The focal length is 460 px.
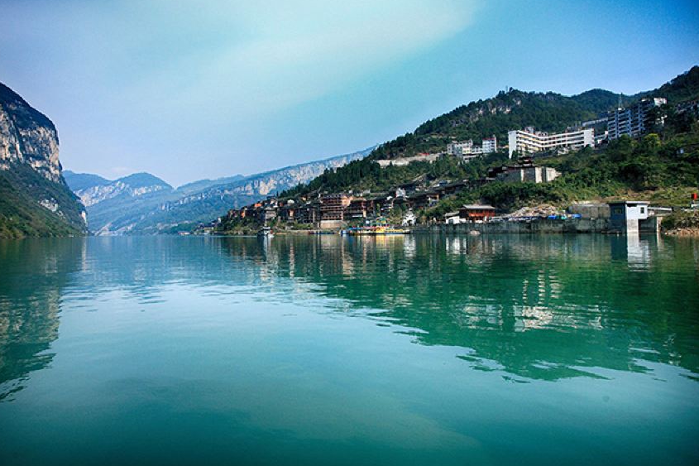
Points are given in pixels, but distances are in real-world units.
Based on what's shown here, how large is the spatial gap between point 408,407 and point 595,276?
70.0ft

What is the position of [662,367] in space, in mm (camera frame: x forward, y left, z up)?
(10017, -6683, -2880)

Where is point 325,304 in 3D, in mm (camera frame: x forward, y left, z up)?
(18942, 998, -2935)

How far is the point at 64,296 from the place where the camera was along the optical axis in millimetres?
21510

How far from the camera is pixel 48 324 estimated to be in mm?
15335

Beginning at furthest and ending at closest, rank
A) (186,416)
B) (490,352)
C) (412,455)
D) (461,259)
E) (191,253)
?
(191,253), (461,259), (490,352), (186,416), (412,455)

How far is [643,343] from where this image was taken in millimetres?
11892

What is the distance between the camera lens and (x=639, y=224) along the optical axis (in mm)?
75073

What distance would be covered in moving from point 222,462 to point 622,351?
9.70 metres

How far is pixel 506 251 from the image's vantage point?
4657 centimetres

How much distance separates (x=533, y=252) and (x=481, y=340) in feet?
110

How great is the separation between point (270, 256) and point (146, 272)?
17659 millimetres

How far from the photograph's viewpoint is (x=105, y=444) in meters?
6.73

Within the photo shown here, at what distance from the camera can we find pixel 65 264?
1626 inches

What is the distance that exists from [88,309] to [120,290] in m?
6.57

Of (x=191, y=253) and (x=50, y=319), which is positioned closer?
(x=50, y=319)

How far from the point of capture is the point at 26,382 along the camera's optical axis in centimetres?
941

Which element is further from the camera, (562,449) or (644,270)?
(644,270)

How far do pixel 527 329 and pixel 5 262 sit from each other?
44607 millimetres

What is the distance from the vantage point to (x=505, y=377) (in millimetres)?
9571

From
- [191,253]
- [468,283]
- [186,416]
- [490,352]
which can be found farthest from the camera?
[191,253]

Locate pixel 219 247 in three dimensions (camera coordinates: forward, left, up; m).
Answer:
(79.49, 22.73, -2.47)
